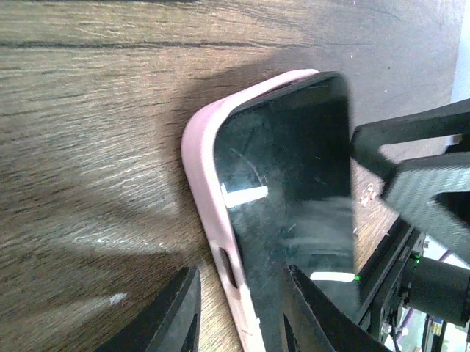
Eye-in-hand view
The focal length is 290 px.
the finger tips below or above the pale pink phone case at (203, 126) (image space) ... below
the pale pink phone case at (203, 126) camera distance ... 8 cm
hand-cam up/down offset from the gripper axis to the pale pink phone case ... 5 cm up
